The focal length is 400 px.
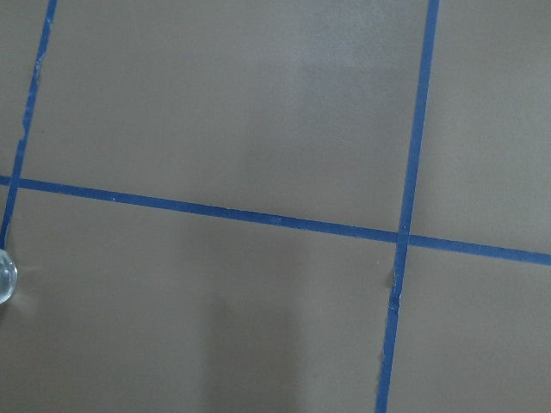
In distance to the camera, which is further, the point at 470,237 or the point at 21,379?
the point at 21,379

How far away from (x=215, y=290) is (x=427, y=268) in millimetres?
201

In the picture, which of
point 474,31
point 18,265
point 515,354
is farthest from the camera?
point 18,265

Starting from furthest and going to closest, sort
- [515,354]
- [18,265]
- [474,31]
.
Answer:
1. [18,265]
2. [474,31]
3. [515,354]

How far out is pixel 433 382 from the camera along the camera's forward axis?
360mm

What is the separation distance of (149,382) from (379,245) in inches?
10.16

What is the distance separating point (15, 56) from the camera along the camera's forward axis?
0.432 metres

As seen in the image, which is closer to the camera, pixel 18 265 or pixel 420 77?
pixel 420 77

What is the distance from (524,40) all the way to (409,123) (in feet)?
0.443

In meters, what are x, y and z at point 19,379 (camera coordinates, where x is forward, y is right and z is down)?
(0.400, -0.260, 0.176)

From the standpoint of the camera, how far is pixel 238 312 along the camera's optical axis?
383mm

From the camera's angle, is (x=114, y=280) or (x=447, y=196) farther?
(x=114, y=280)

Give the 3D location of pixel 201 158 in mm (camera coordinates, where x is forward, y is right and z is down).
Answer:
(400, -75, -47)

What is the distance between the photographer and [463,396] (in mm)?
356

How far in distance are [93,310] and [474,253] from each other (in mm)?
372

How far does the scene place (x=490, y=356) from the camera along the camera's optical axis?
0.357 metres

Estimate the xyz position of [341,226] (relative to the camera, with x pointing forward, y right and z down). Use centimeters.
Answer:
(38.0, 6.2, 2.1)

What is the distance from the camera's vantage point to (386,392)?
1.192 ft

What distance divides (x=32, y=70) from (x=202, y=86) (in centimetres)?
19.1

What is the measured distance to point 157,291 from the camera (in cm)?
39.3

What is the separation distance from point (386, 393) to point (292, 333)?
101 mm

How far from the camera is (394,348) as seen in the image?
1.200ft

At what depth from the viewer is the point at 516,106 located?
1.226 feet
